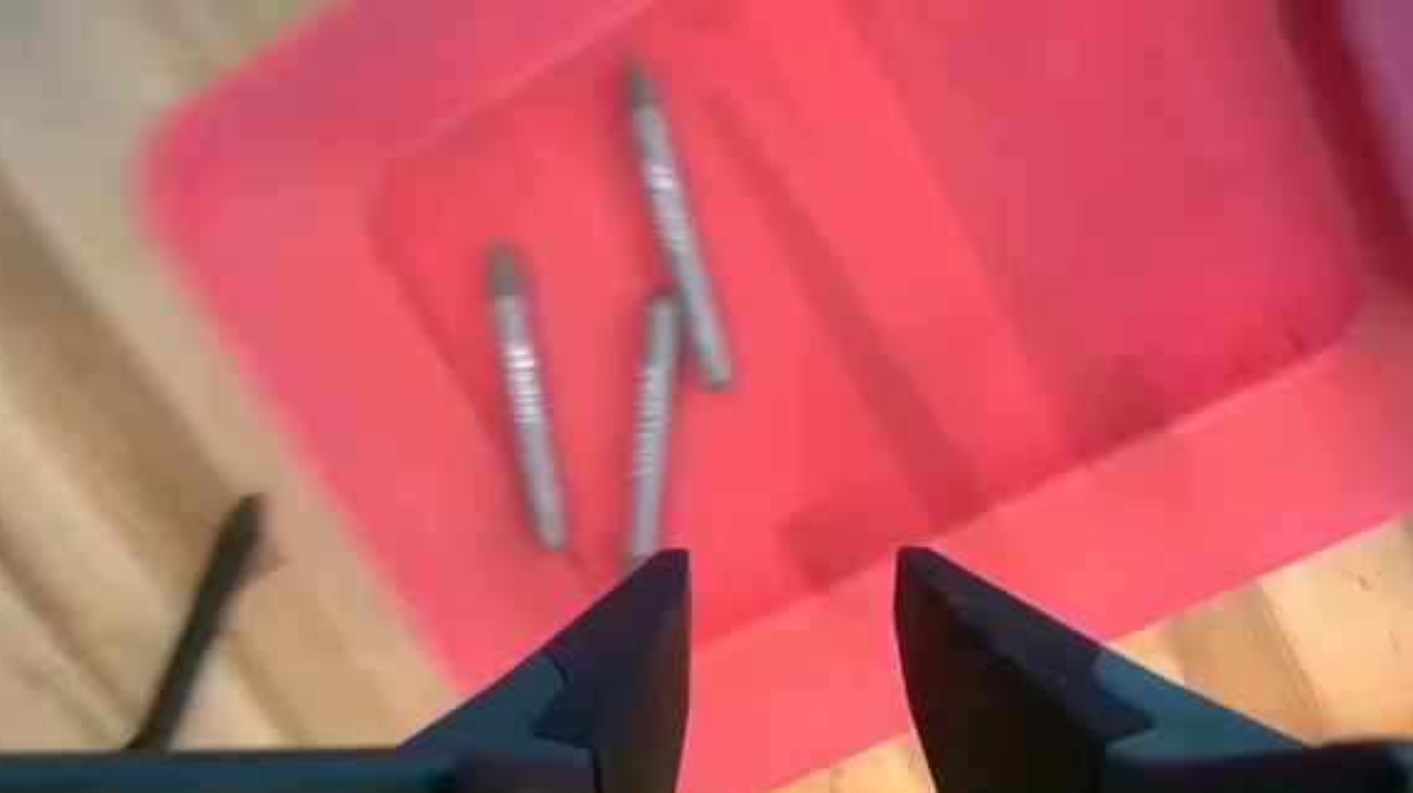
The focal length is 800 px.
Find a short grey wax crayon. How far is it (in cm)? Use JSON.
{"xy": [653, 146], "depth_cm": 20.9}
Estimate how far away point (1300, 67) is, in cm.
20.0
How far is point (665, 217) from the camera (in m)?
0.214
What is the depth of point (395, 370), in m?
0.233
